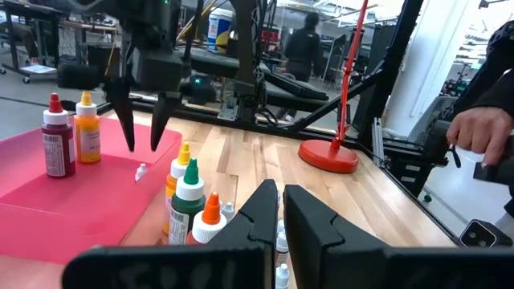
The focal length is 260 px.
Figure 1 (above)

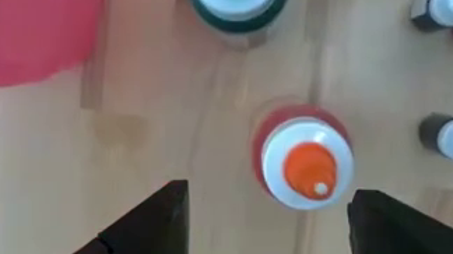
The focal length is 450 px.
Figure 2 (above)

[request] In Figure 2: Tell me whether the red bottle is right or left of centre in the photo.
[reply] right
